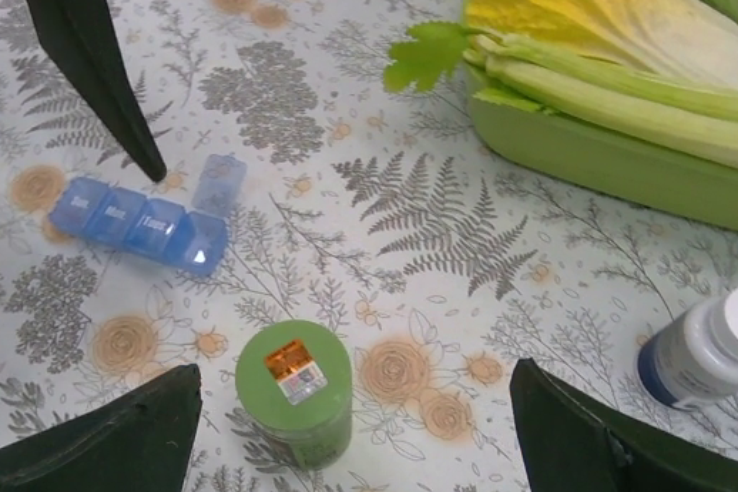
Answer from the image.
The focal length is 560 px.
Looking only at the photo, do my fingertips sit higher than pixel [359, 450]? yes
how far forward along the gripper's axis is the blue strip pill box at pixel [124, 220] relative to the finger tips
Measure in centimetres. 19.4
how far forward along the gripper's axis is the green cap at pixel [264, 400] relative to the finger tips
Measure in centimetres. 3.7
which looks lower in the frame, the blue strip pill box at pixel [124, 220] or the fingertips the fingertips
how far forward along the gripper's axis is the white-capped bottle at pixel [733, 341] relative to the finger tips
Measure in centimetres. 7.9
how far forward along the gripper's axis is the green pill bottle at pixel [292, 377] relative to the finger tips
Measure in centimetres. 4.6
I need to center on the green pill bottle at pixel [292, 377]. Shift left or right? left
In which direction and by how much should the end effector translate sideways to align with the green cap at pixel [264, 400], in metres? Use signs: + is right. -0.038
